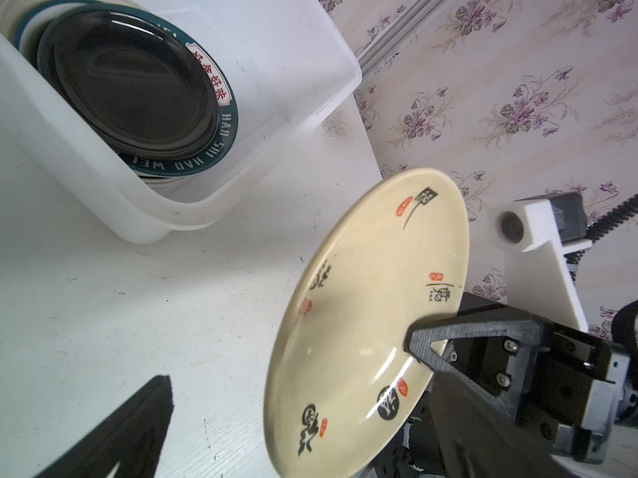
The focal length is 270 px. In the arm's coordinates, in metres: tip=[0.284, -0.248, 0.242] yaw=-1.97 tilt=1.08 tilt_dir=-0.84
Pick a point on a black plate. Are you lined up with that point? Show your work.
Black plate: pixel (116, 65)
Where the gripper would land if it went straight down: (283, 390)
Gap right in the picture ~ -0.106 m
Gap up in the picture ~ 0.271 m
Picture right, in the arm's axes = (cos(yaw), sin(yaw)) = (cos(-1.97), sin(-1.97)) = (-0.389, -0.921)
Picture up, in the arm's axes = (-sin(yaw), cos(yaw)) = (0.921, -0.389)
Move = gap right * picture right + gap up * picture up = -0.106 * (-0.389, -0.921) + 0.271 * (0.921, -0.389) = (0.291, -0.008) m
Goal = tip + move = (0.284, -0.248) + (0.291, -0.008) = (0.575, -0.256) m
Length of the move = sqrt(0.291**2 + (-0.008)**2) = 0.291 m
Lined up (within 0.02 m)? 0.291 >= 0.02, so no
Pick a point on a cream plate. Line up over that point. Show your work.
Cream plate: pixel (385, 274)
Where the gripper would land if it went straight down: (283, 390)
Gap right in the picture ~ 0.059 m
Gap up in the picture ~ 0.052 m
Picture right, in the arm's axes = (cos(yaw), sin(yaw)) = (cos(-1.97), sin(-1.97)) = (-0.389, -0.921)
Picture up, in the arm's axes = (-sin(yaw), cos(yaw)) = (0.921, -0.389)
Move = gap right * picture right + gap up * picture up = 0.059 * (-0.389, -0.921) + 0.052 * (0.921, -0.389) = (0.025, -0.075) m
Goal = tip + move = (0.284, -0.248) + (0.025, -0.075) = (0.309, -0.323) m
Length of the move = sqrt(0.025**2 + (-0.075)**2) = 0.079 m
Lined up to begin with (within 0.02 m)? 0.079 >= 0.02, so no
